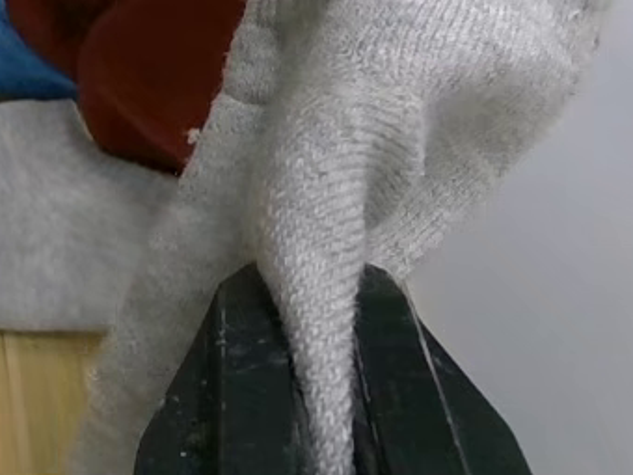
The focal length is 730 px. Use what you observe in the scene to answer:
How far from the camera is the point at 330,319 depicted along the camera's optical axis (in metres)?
0.07

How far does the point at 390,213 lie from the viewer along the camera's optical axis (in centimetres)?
9.6

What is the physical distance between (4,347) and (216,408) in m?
0.20

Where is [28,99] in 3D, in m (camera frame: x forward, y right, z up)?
(0.290, -0.120, 0.057)

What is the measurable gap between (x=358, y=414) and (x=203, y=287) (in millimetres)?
43

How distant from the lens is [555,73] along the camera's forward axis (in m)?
0.10

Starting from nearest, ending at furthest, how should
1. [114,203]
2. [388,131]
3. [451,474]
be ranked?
[451,474] < [388,131] < [114,203]

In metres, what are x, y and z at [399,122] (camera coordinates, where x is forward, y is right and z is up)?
(0.087, 0.010, 0.014)

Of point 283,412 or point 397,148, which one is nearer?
point 283,412

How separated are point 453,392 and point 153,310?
0.190 feet

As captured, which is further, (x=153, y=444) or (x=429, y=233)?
(x=429, y=233)

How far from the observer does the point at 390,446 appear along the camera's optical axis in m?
0.06

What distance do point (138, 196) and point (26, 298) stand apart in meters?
0.07

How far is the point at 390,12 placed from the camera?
90 millimetres

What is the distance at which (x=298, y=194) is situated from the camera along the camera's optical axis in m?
0.08

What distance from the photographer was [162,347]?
0.11 m

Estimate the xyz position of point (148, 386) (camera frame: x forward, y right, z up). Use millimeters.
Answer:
(113, -26, -23)

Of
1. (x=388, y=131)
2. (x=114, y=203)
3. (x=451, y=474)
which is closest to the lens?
(x=451, y=474)

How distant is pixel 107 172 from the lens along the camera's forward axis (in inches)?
11.71

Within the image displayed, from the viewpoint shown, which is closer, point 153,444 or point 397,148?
point 153,444

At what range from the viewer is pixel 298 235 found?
7.7 centimetres
